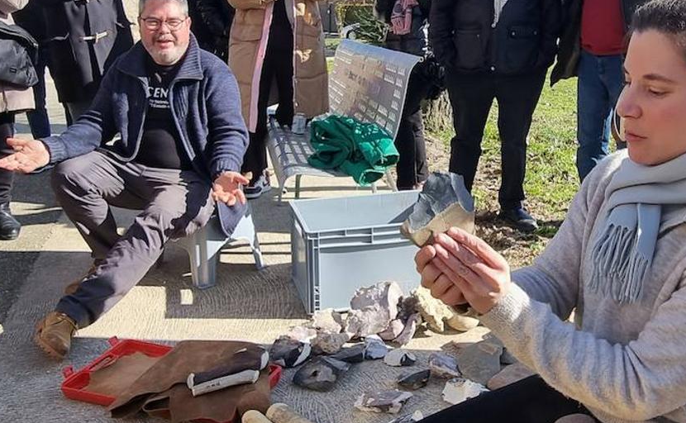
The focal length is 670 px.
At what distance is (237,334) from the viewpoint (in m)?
3.31

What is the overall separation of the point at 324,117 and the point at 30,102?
192 centimetres

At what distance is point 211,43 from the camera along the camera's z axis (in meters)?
5.59

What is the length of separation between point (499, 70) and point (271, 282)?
6.32ft

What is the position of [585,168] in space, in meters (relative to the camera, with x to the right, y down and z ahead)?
(1.60, -0.28, 4.31)

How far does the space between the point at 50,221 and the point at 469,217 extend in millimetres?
3456

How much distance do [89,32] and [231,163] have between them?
209cm

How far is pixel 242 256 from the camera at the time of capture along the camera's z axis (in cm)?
421

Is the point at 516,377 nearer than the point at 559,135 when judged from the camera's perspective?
Yes

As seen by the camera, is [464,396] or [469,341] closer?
[464,396]

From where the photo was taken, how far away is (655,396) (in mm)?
1346

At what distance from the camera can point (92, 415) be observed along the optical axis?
270cm

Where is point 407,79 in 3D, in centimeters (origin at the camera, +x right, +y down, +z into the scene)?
(41, -83, 412)

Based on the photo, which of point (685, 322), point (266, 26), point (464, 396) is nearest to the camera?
point (685, 322)

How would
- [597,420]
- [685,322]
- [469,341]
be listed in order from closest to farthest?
1. [685,322]
2. [597,420]
3. [469,341]

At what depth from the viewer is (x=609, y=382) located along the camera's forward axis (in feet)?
4.52

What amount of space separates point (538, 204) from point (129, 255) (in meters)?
3.02

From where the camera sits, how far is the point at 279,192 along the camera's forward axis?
4429 millimetres

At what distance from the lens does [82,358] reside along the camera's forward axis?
10.3 ft

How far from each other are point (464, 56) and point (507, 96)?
375mm

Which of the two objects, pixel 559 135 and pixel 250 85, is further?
pixel 559 135

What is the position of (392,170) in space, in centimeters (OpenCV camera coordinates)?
(42, -35, 562)

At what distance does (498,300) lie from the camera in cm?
147
